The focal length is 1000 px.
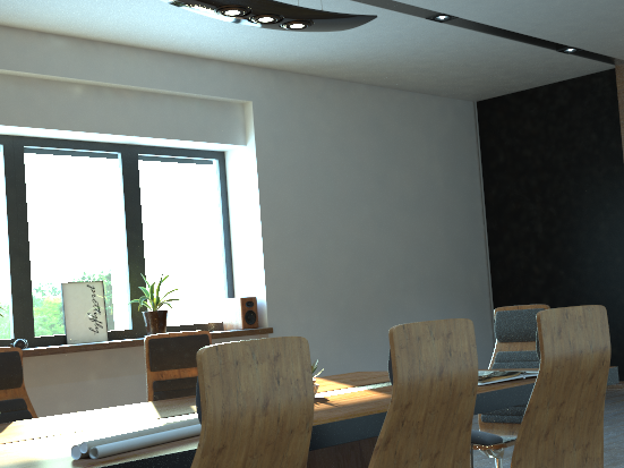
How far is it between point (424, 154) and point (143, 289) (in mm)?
4117

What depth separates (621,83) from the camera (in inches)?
440

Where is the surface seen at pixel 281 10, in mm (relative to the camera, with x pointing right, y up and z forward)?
(-133, 999, 4546)

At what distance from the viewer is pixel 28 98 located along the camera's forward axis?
881 centimetres

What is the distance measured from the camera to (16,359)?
17.1ft

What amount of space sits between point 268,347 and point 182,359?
333 centimetres

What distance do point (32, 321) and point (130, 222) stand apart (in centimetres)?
136

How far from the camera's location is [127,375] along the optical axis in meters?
9.15

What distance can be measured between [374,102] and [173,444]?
8.70m

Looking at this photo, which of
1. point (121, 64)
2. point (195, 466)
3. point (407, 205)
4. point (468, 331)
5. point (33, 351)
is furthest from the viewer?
point (407, 205)

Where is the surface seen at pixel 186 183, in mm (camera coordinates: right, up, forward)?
(-1254, 511, 10286)

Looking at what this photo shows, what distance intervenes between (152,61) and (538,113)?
196 inches

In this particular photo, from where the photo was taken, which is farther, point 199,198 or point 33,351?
point 199,198

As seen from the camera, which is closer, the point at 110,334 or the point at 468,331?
the point at 468,331

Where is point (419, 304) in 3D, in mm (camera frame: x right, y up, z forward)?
(1266, -826, 11723)

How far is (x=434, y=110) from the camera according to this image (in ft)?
40.3

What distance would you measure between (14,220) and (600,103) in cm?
660

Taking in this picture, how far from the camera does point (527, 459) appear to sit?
145 inches

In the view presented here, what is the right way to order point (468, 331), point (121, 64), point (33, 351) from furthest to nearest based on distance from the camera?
point (121, 64)
point (33, 351)
point (468, 331)

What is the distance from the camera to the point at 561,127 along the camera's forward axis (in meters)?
11.9

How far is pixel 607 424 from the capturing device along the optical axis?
852cm

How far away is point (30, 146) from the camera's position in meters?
9.17

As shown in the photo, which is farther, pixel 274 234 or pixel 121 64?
pixel 274 234
